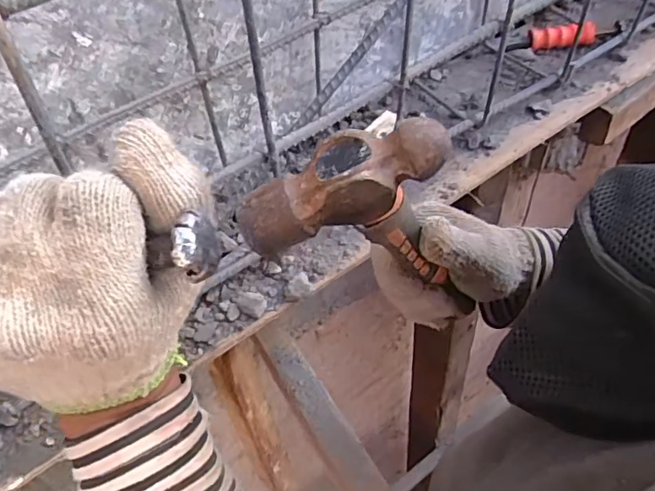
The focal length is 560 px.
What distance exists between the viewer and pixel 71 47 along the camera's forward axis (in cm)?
48.1

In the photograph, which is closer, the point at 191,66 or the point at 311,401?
the point at 191,66

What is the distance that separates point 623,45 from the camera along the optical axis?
0.776 metres

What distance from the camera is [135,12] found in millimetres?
497

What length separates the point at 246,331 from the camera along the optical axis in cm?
54.2

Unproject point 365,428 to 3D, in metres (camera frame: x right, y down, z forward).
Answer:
(0.109, 0.519, 1.571)

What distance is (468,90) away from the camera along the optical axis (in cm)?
75.4

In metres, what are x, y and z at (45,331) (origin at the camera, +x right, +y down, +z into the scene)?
(-0.091, 0.028, 0.180)

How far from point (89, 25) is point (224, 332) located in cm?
29.9

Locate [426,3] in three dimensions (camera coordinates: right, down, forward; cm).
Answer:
(12.6, -30.6, 70.4)

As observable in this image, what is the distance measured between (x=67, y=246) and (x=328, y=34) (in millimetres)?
536

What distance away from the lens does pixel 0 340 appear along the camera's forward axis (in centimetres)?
17.7

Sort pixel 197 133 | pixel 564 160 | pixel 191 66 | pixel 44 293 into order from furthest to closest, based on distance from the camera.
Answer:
pixel 564 160
pixel 197 133
pixel 191 66
pixel 44 293

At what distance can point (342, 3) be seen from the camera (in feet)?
2.053

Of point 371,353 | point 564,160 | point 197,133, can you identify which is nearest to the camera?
point 197,133

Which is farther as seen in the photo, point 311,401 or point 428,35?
point 428,35

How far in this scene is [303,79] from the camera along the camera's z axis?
661mm

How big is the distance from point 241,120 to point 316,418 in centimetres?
34.7

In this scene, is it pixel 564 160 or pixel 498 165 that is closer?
pixel 498 165

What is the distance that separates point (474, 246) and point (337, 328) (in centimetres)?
79.0

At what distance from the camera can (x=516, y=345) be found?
0.296 m

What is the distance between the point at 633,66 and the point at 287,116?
0.485 metres

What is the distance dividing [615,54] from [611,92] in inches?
3.47
